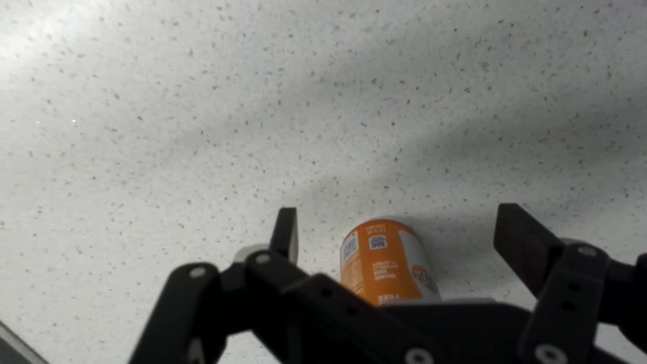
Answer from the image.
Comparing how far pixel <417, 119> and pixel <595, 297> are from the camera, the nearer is pixel <595, 297>.
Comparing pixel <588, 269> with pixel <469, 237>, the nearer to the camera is pixel <588, 269>.
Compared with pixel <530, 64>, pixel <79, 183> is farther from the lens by 3.6 centimetres.
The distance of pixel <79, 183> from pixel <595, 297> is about 27.3 centimetres.
